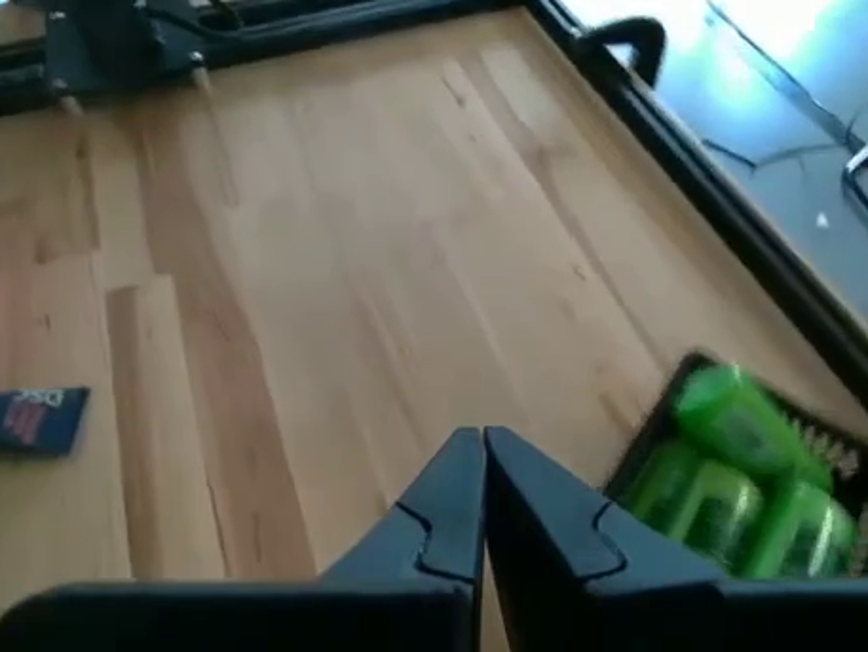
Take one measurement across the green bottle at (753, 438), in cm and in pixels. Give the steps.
Actual size ≈ 3.3 cm
Opposite edges: (729, 463), (780, 412)
Size in pixels = √((780 − 729)² + (463 − 412)²) = 72 px
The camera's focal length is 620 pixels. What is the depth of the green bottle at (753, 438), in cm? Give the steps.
Depth = focal length × actual size ÷ size in pixels = 620 × 3.3 ÷ 72 = 28.4 cm
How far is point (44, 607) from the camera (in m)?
0.033
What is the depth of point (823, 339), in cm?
36.9
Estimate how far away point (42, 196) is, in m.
0.451
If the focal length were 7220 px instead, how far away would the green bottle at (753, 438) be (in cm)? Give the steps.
Depth = focal length × actual size ÷ size in pixels = 7220 × 3.3 ÷ 72 = 330.9 cm
